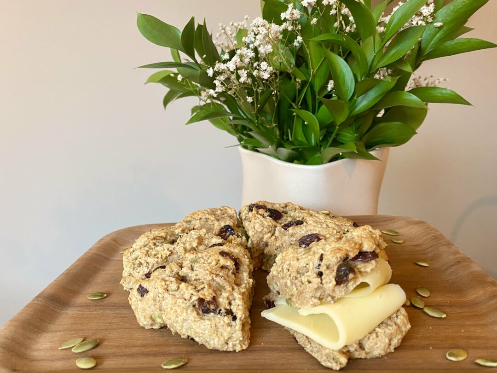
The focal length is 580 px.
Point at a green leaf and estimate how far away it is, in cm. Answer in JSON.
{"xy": [438, 95], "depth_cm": 47.8}
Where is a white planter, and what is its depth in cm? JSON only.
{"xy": [315, 182], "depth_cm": 51.0}
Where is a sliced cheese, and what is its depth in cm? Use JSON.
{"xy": [340, 316], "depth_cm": 37.0}
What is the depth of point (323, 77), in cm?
49.3
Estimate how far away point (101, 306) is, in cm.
43.1
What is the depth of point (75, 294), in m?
0.445
